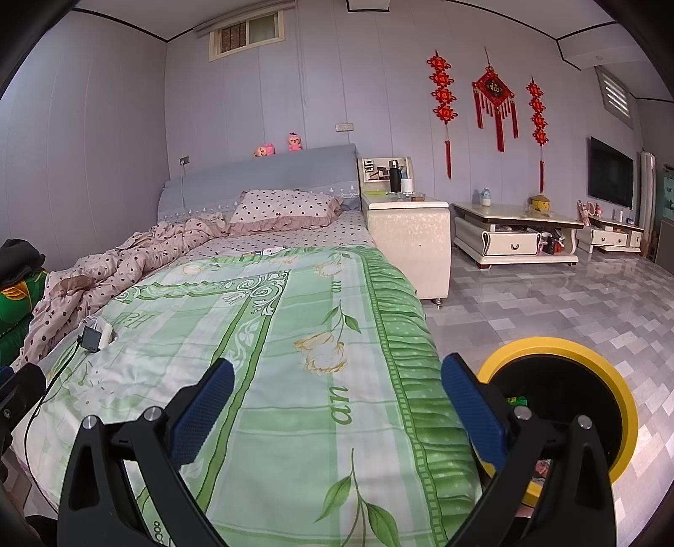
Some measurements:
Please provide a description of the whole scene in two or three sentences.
A bed with a green floral cover, a spotted pillow and a rumpled spotted blanket occupies much of the room. A pale cabinet stands beside it, and further right are a low table and a wall-mounted screen above a grey patterned floor. Red decorations hang on the light-coloured wall, and a round bin stands near the bed.
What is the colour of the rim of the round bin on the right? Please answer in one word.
Yellow
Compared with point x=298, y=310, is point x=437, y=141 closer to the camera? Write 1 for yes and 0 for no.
0
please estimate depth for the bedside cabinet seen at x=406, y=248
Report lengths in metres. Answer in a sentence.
Looking through the camera, the bedside cabinet seen at x=406, y=248 is about 1.33 metres away.
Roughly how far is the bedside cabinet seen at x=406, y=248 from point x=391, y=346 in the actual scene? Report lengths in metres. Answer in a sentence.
The bedside cabinet seen at x=406, y=248 and point x=391, y=346 sit about 1.02 metres from each other.
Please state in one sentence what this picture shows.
The picture shows a bedroom with a large bed in the foreground, red ornaments hanging on the wall, and two dark gripper devices at the lower edge.
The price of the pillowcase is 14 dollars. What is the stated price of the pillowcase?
The stated price of the pillowcase is 14 dollars.
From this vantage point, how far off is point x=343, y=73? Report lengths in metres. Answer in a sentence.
The depth of point x=343, y=73 is 1.82 metres.
